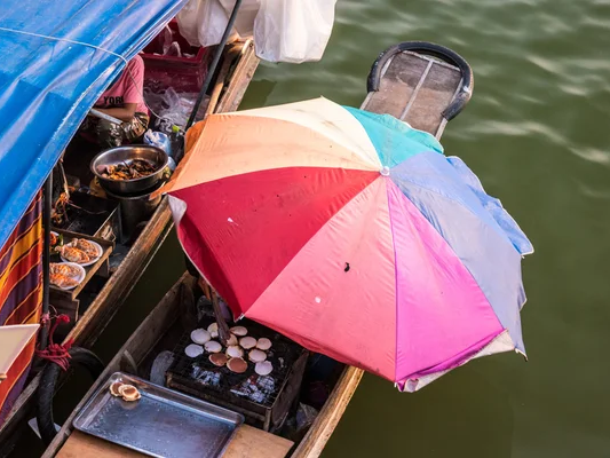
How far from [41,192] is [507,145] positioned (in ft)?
15.6

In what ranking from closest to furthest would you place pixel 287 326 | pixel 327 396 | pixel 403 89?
pixel 287 326 → pixel 327 396 → pixel 403 89

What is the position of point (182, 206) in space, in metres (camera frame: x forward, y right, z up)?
(3.85, -0.65, 0.12)

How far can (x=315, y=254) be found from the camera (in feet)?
12.3

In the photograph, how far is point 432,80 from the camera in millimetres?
6669

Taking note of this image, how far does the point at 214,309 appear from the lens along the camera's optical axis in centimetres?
434

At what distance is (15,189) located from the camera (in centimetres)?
310

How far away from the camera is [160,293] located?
555 cm

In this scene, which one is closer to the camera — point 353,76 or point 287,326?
point 287,326

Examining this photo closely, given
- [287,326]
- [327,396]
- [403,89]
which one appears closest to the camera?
[287,326]

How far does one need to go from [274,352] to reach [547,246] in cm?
305

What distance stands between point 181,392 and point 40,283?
1.02 meters

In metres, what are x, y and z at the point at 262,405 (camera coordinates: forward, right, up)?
(4.08, -0.24, -0.99)

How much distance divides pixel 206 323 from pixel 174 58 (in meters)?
2.79

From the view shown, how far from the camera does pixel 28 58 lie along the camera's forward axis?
350 cm

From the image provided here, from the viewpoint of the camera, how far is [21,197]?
3.10m

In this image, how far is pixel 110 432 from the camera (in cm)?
393

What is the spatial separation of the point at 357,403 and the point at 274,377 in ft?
3.66

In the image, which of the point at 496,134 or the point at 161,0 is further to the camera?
the point at 496,134

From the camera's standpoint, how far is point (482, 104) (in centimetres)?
751

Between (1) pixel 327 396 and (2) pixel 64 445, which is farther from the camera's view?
(1) pixel 327 396

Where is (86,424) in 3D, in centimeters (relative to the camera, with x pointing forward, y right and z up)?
(392, -118, -105)

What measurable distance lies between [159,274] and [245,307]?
2.18 m
